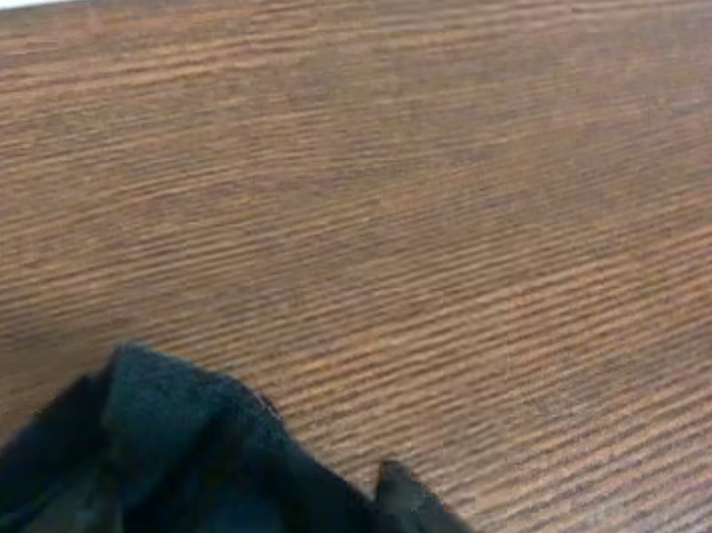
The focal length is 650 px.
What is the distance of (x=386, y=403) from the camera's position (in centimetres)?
12.1

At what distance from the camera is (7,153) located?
0.12 m

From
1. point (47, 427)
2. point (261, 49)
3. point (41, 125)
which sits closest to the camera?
point (47, 427)

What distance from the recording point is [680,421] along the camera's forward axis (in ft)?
0.46

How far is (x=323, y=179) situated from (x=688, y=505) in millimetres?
94

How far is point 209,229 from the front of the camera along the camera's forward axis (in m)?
0.12

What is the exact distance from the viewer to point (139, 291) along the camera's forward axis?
4.51 inches

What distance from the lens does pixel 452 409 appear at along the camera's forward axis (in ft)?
0.41

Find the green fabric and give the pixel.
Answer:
[181, 445]

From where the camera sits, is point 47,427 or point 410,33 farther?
point 410,33

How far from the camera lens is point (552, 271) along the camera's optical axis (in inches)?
5.71

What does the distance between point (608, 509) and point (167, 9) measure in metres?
0.14

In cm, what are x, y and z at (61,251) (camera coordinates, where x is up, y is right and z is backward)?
(0.3, -5.4, -11.3)

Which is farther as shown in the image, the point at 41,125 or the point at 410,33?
the point at 410,33

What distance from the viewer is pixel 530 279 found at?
5.61 inches

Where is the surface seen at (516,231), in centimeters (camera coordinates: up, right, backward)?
(0.8, 3.3, -14.6)

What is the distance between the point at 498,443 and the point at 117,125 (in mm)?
96

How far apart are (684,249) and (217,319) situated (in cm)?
10.8
